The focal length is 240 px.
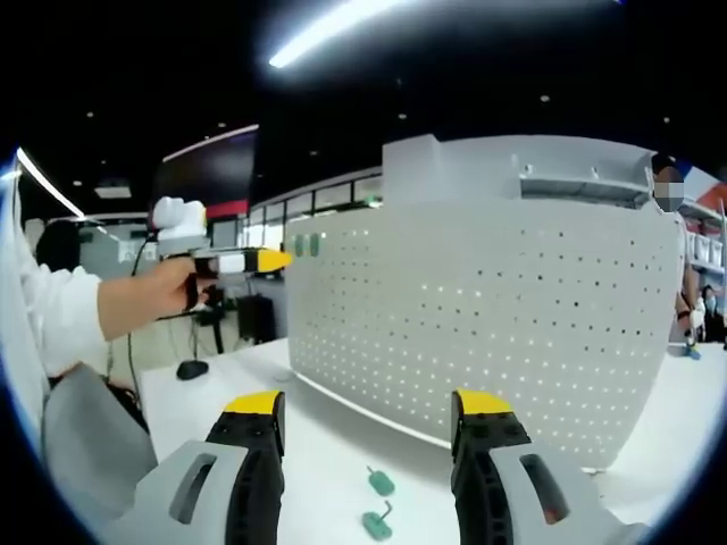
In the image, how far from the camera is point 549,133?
170.7 cm

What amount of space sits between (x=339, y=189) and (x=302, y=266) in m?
4.218

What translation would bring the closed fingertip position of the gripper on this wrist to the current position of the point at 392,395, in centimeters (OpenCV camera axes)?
(3.0, 13.6, 24.0)

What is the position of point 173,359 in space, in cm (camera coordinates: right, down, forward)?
(-220.3, 89.1, 195.8)

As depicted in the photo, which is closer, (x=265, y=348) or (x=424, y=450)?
(x=424, y=450)

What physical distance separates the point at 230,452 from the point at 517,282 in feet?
0.966

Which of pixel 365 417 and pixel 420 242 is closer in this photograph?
pixel 420 242

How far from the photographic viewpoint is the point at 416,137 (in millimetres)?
2631

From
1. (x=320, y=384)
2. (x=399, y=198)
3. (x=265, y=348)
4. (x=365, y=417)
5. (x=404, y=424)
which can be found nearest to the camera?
(x=404, y=424)

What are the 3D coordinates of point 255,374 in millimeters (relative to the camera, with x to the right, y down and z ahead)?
(-284, 236, 528)

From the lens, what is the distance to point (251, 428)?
69mm

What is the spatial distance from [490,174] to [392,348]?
8.728ft

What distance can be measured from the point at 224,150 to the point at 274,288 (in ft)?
6.730

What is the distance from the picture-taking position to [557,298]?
212 millimetres

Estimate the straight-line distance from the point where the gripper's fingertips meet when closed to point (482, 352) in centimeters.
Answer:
20.2

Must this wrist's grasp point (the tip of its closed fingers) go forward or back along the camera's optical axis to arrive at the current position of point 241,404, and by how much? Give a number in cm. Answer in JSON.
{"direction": "back", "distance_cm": 4.3}

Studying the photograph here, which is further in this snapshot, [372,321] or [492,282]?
[372,321]

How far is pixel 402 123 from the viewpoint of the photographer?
242.0 cm

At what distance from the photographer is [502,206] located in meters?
0.246

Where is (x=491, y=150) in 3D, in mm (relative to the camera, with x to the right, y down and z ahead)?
(1410, -1492, 2199)

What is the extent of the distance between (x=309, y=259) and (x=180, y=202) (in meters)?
0.285

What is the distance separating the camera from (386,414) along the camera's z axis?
14.89 inches

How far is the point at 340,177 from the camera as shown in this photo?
13.615ft

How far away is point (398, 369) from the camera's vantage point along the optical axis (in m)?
0.358

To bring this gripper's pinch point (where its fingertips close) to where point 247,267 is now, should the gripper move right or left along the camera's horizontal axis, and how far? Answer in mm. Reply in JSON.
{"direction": "left", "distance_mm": 163}

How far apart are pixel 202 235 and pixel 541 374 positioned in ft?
1.490

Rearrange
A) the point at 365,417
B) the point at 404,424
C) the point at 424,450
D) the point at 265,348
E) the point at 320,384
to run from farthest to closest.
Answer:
the point at 265,348 → the point at 320,384 → the point at 365,417 → the point at 404,424 → the point at 424,450
